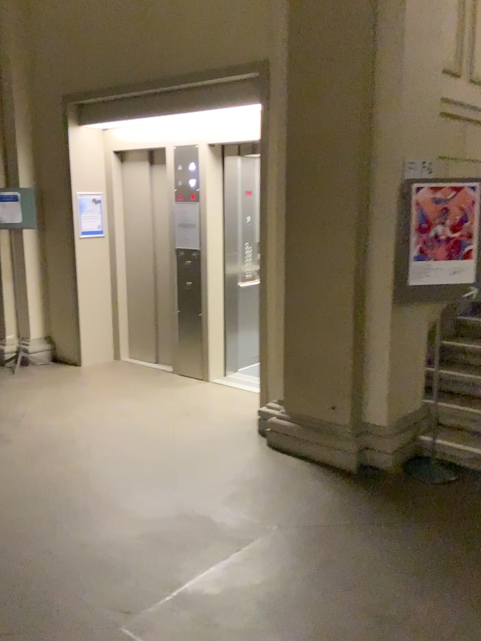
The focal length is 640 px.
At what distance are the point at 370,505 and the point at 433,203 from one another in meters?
1.78

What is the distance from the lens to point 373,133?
3.78m

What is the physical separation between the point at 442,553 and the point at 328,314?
1.58m

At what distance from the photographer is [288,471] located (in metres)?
4.06

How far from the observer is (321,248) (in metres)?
4.05

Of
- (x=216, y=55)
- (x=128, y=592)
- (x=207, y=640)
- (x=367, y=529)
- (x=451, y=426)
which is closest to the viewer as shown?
(x=207, y=640)

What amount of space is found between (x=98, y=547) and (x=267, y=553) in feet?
2.73

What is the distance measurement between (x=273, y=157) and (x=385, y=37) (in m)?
1.03

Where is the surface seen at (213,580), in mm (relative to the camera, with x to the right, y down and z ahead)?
(-122, 1172, 2902)

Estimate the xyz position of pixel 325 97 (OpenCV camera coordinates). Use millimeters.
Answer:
(515, -1358, 3882)

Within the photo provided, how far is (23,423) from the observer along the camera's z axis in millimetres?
4851

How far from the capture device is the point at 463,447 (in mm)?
4143

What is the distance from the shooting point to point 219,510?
3533 millimetres

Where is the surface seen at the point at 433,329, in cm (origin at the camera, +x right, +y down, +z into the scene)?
(136, 7, 450)

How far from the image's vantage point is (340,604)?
8.94ft

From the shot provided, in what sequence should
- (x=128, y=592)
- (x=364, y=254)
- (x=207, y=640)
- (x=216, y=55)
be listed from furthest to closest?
(x=216, y=55) > (x=364, y=254) > (x=128, y=592) > (x=207, y=640)

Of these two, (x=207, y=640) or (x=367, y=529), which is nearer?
(x=207, y=640)

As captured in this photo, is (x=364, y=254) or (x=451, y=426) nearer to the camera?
(x=364, y=254)

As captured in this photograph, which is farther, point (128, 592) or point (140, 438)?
point (140, 438)

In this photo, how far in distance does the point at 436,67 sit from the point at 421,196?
1.02 meters

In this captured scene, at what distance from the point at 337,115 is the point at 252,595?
270cm

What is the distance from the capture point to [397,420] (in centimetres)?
426

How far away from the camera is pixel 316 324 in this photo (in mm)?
4170
